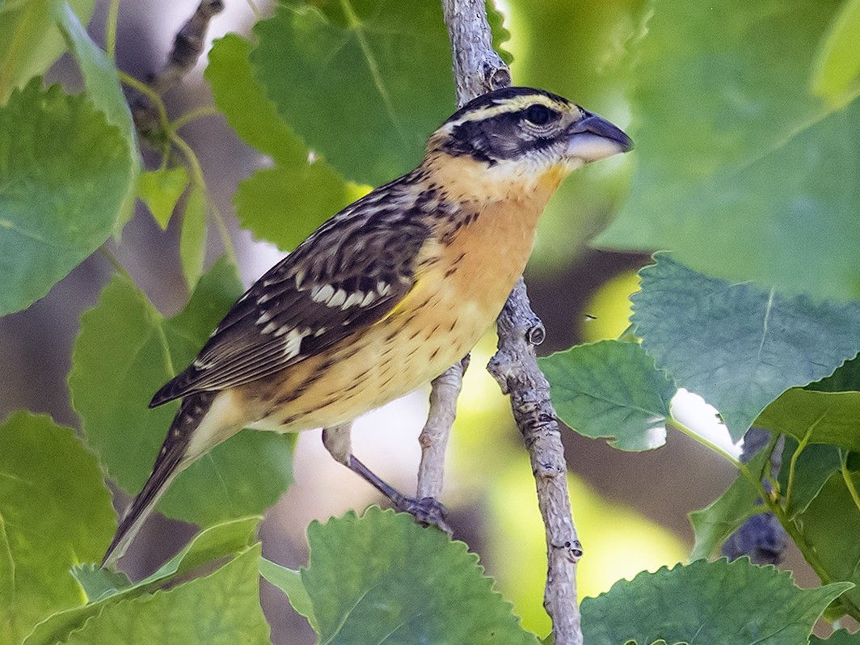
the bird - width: 4.9 cm
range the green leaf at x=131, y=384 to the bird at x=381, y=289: 6.9 cm
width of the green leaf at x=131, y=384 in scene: 6.7 cm
